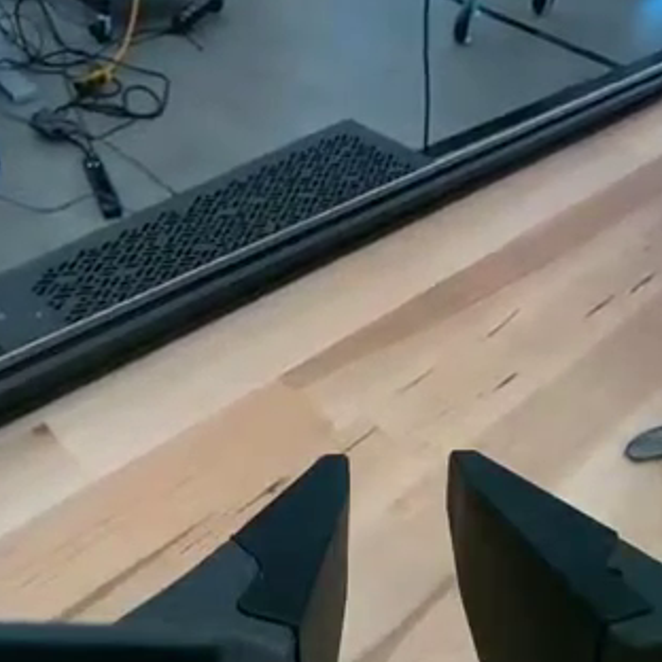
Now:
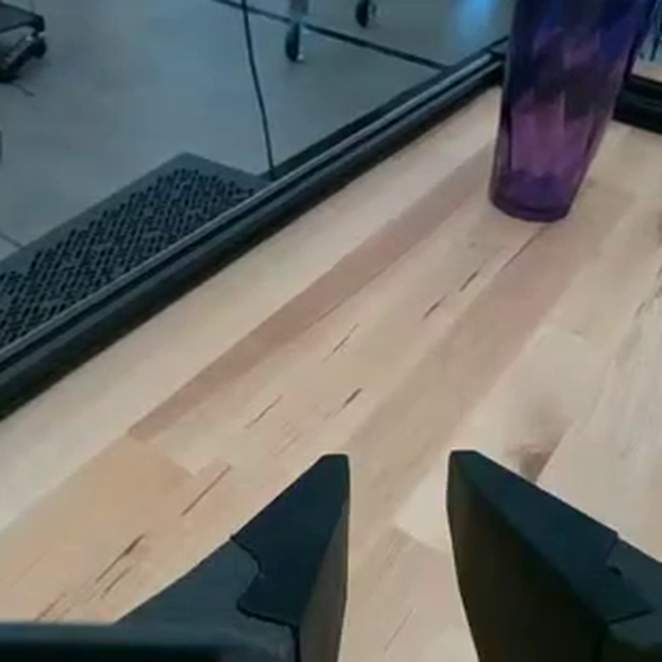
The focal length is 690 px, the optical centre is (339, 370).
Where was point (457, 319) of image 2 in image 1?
[624, 321]
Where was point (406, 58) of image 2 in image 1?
[578, 52]
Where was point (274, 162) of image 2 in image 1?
[429, 141]
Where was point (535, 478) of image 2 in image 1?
out of view
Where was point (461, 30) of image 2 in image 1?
[642, 29]
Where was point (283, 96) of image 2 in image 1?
[444, 77]
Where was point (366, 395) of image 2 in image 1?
[520, 382]
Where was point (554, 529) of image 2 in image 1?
on the gripper
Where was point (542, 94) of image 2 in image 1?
out of view
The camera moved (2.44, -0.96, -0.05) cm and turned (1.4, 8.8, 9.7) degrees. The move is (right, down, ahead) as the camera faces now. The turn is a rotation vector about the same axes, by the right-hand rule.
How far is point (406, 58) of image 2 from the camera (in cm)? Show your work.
Same point in image 1: (578, 52)
Lens distortion: small
Corrected for the turn = (578, 52) rotated by (-1.4, -8.8, -9.7) degrees = (411, 57)
Parallax in x = 411 - 406 = 5 px, too small to triangulate
Estimated depth ≈ 289.1 cm
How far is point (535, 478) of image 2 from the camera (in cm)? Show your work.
Same point in image 1: out of view, so can't triangulate
Estimated depth ≈ 33.2 cm
